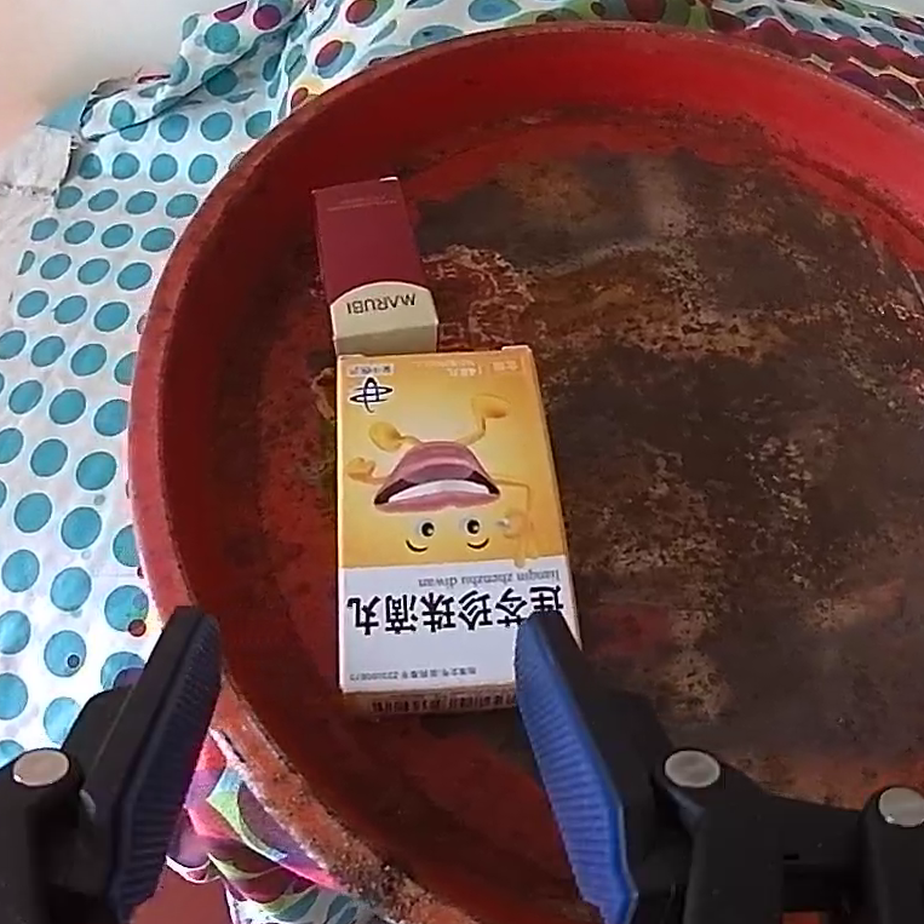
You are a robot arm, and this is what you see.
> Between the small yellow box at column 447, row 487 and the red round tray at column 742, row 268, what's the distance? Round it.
Looks like 15cm.
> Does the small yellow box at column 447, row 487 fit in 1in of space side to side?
no
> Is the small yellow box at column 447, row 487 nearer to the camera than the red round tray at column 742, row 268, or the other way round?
The small yellow box is in front.
